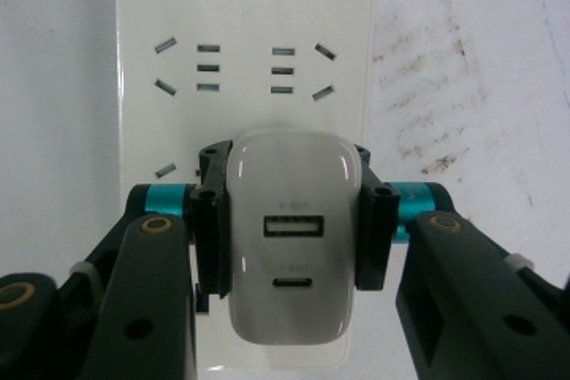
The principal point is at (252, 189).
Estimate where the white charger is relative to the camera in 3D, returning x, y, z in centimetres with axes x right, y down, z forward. [1.1, 1.3, 8.9]
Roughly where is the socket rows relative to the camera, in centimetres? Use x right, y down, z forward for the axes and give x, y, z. [-1.5, -4.1, 11.6]
